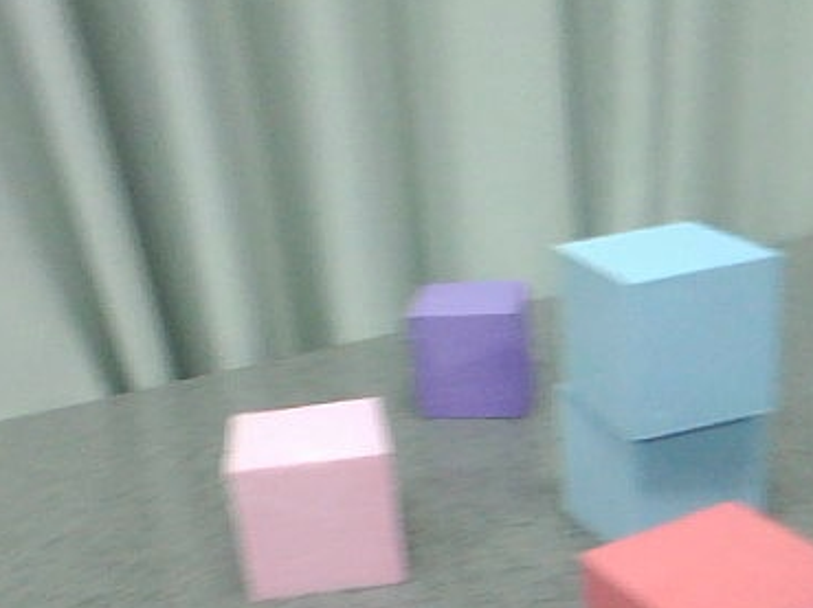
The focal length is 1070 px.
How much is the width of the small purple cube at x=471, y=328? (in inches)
2.4
